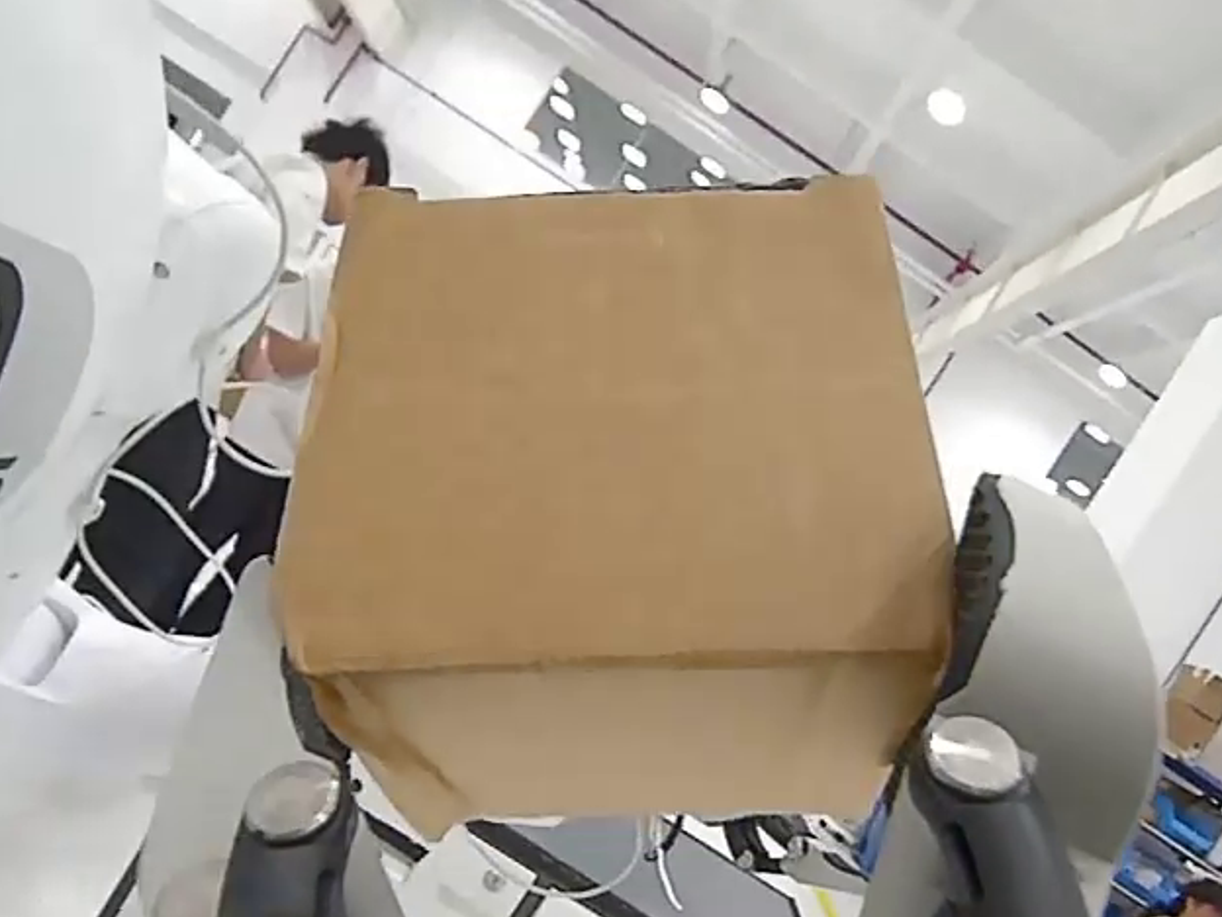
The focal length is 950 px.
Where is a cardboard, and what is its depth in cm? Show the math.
Pixel: (617, 537)
Edges: (287, 516), (943, 497)
Apparent size = sqrt((943 - 287)**2 + (516 - 497)**2) = 656 px
Actual size ~ 7.3 cm
Distance = focal length * actual size / apparent size = 950 * 7.3 / 656 = 10.6 cm
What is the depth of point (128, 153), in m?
0.200
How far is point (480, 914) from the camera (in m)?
0.982
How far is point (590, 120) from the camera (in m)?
7.064
